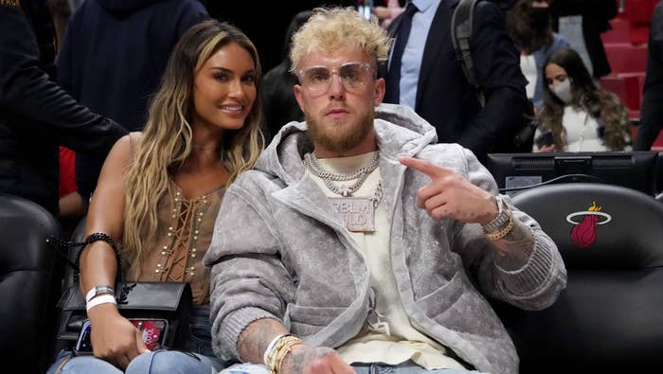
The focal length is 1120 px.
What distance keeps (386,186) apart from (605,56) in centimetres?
689

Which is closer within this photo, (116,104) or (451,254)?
(451,254)

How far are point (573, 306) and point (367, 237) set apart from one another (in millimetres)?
709

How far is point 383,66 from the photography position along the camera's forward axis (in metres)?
5.31

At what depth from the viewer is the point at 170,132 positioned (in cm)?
392

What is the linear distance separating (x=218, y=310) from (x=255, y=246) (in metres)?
0.22

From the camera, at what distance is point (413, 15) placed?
5.27 meters

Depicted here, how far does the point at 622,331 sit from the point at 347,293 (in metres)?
0.90

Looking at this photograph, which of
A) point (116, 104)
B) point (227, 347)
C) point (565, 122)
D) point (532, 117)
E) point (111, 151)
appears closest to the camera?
point (227, 347)

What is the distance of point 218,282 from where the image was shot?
11.3ft

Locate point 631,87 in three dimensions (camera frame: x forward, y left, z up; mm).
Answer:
(10406, -2777, 921)

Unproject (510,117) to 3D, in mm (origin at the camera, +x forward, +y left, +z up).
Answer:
(5027, -799, 309)

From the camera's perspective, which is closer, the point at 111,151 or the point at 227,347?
the point at 227,347

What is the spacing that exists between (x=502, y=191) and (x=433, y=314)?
3.05 feet

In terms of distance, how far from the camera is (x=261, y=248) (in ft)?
11.3

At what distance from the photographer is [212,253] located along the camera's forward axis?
350cm

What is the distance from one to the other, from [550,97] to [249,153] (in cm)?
423

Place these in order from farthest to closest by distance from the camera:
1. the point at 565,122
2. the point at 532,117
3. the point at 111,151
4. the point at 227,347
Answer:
the point at 565,122, the point at 532,117, the point at 111,151, the point at 227,347

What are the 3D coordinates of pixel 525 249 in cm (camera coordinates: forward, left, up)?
(326, -56, -18)

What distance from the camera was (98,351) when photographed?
3373 mm

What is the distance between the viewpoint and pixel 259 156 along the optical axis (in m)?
3.88

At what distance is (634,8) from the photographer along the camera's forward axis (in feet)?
39.0

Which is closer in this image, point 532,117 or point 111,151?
point 111,151
